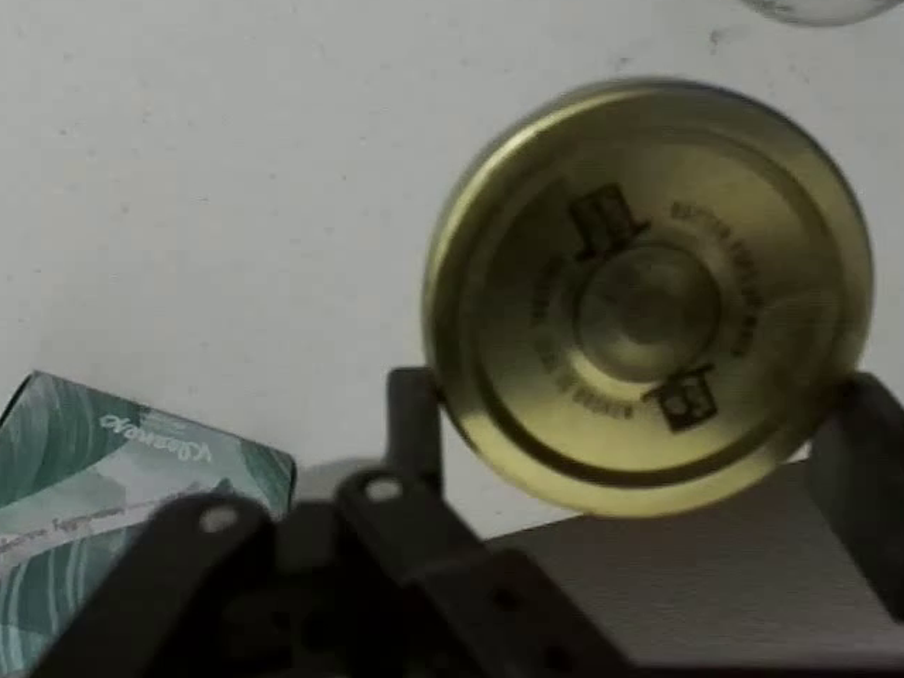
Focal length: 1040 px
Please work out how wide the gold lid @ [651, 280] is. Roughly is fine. around 7 centimetres
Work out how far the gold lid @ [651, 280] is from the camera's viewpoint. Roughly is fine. around 15 centimetres
